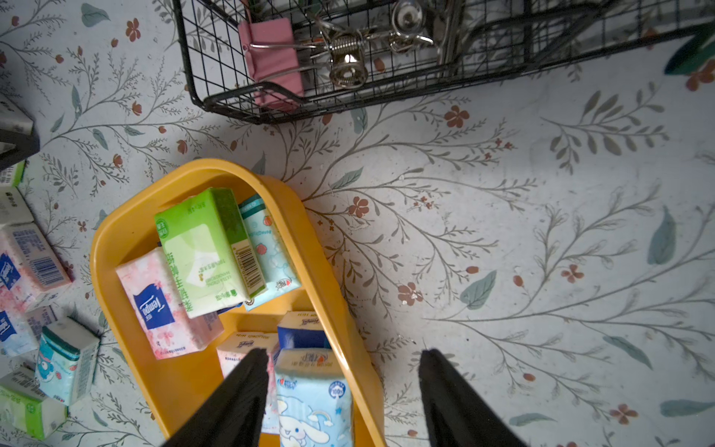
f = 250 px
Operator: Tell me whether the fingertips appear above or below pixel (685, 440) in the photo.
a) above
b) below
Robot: a
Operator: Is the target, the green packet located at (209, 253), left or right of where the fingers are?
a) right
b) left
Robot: b
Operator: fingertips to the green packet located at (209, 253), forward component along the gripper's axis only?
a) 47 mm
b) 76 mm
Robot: b
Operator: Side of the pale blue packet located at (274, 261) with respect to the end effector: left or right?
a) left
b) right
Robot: a
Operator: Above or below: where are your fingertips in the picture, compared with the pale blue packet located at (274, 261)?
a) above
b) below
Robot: b
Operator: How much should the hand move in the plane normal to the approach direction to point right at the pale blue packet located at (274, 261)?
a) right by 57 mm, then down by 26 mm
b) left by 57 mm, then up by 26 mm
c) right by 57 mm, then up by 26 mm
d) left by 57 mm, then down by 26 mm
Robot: d
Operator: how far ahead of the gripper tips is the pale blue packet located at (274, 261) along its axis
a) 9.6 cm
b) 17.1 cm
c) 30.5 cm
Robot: a
